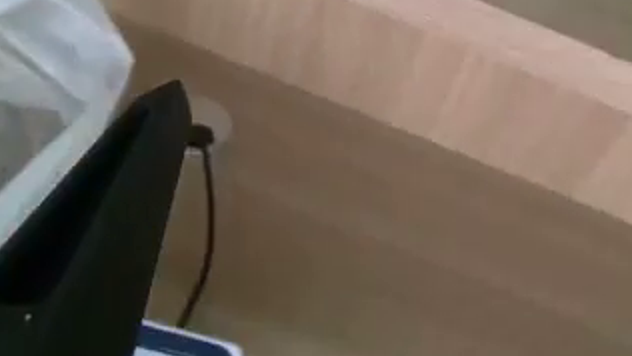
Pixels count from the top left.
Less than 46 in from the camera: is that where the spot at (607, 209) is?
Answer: Yes
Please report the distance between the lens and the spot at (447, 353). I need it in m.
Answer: The camera is 0.447 m from the spot at (447, 353).
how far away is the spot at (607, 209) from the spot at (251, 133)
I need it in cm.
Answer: approx 29.9 cm
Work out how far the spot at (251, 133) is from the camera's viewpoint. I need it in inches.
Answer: It's about 20.7 in away.
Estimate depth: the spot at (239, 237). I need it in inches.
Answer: It's roughly 18.7 in from the lens.
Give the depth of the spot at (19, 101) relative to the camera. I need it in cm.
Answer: It's 47.0 cm away.
